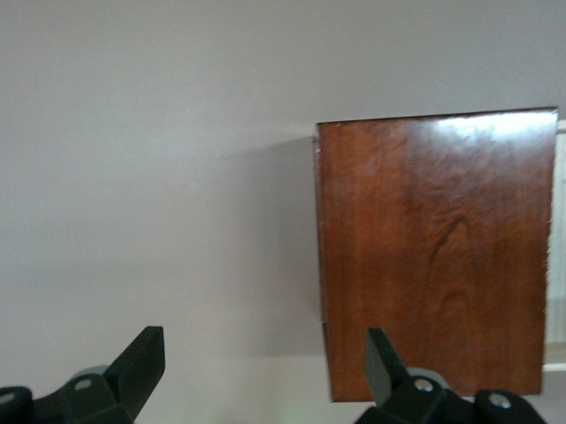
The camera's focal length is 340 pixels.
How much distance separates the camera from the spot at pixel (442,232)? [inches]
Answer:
Relative to the camera, the spot at pixel (442,232) sits at a depth of 15.3in.
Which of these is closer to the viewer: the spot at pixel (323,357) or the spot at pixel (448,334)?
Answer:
Of the spot at pixel (323,357) and the spot at pixel (448,334), the camera is closer to the spot at pixel (448,334).
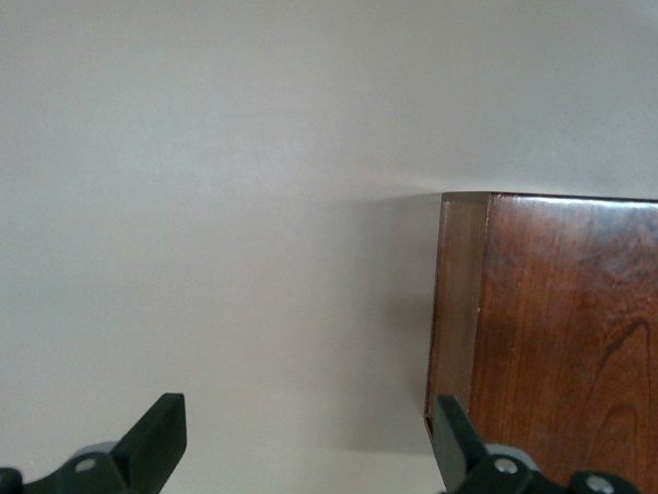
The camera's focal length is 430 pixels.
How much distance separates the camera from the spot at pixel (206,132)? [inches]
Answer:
Relative to the camera, the spot at pixel (206,132) sits at a depth of 24.1in.
